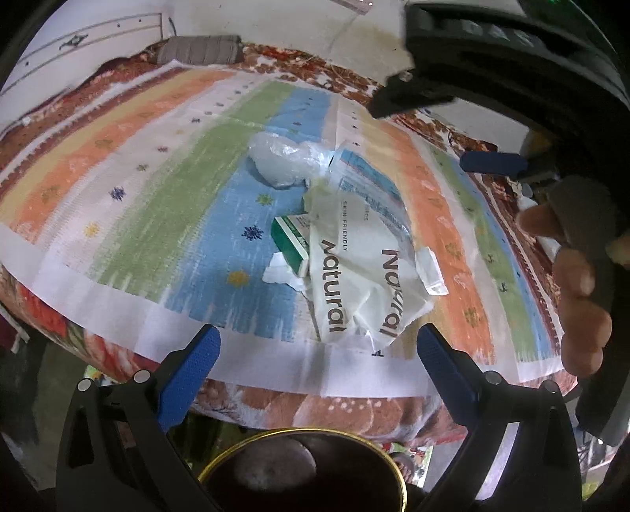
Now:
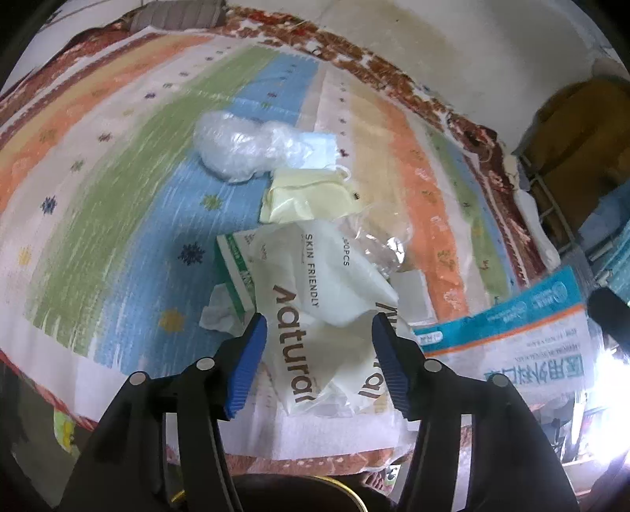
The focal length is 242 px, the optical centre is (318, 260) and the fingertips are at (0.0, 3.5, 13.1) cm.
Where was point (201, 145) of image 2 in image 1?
[259, 154]
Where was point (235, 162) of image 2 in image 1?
[284, 169]
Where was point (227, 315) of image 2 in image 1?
[285, 272]
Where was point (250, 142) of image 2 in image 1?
[296, 153]
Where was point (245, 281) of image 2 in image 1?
[301, 243]
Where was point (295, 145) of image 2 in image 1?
[325, 158]
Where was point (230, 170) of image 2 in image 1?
[279, 175]
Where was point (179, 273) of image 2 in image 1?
[243, 246]
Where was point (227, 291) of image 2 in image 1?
[283, 257]
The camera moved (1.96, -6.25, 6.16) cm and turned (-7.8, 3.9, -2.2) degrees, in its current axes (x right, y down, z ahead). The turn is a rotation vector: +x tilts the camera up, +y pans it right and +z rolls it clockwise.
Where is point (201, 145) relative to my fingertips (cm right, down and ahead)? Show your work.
Same point in image 1: (259, 154)
Lens distortion: too large to triangulate
Depth by eye ≈ 18.4 cm
Right of the camera ≈ -10.7 cm
Down from the camera ≈ -10.5 cm
Offset = (right, down, depth) - fingertips = (-10.7, -10.5, 18.4) - (0.0, 3.5, 13.1) = (-10.7, -14.0, 5.3) cm
Between the fingers? no
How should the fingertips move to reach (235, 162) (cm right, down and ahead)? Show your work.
Same point in image 1: (284, 169)
Lens distortion: large, but it has little effect on this depth
With the camera's turn undone = (284, 169) rotated by (7.8, -3.9, 2.2) degrees = (269, 126)
Shift in y = 126 - 162 = -36 px
Pixels from centre = 126 - 260 = -134 px
Depth = (focal length · move down - pixels from centre · move ahead) / shift = (242 · (-6.25) - (-134) · 6.16) / (-36) = (-1512.5 - (-825.44)) / (-36) = -687.06 / (-36) = 19.1 cm
Right of the camera ≈ -7.3 cm
Down from the camera ≈ -8.5 cm
Offset = (right, down, depth) - fingertips = (-7.3, -8.5, 19.1) - (0.0, 3.5, 13.1) = (-7.3, -12.0, 6.0) cm
Between the fingers? no
